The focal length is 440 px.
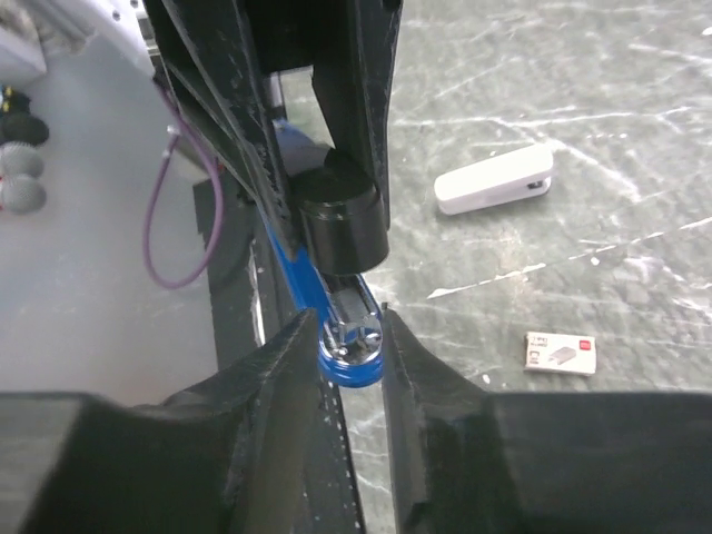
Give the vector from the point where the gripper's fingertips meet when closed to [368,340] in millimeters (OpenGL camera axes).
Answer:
(7, -12, -24)

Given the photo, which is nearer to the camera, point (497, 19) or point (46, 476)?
point (46, 476)

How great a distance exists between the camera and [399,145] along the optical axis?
0.468 m

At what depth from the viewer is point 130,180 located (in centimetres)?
54.4

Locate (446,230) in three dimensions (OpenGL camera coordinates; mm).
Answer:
(81, 33, -429)

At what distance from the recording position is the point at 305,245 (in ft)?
0.489

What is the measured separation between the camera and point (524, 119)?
17.34 inches

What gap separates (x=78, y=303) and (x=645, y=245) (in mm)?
605

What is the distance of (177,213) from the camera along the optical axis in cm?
51.2

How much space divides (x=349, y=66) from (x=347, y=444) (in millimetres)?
344

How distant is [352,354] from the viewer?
174 millimetres

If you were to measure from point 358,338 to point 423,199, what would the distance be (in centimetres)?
29.5

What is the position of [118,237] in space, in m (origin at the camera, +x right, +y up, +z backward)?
(-0.297, 0.033, -0.525)

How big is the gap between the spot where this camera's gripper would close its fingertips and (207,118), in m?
0.091

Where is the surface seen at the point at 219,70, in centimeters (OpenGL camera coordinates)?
(-4.0, 5.4, -12.0)

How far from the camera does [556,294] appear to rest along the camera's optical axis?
15.27 inches

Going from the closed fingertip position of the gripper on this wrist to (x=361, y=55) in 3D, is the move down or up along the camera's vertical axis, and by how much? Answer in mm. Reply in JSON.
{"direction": "up", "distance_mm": 83}

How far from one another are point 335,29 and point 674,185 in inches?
14.88

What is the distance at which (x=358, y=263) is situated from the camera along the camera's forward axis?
14.0 cm

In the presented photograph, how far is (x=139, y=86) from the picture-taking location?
0.584 metres

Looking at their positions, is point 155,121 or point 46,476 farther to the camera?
point 155,121

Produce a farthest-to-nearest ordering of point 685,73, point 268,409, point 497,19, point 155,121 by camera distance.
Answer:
point 155,121 → point 497,19 → point 685,73 → point 268,409

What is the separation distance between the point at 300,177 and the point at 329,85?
41mm

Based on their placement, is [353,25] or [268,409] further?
[353,25]

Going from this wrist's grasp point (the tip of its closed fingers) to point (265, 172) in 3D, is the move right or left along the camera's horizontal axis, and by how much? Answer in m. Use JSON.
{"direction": "left", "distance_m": 0.026}

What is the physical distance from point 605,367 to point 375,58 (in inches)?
13.26

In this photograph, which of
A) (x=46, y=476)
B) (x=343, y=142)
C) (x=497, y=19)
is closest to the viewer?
(x=46, y=476)
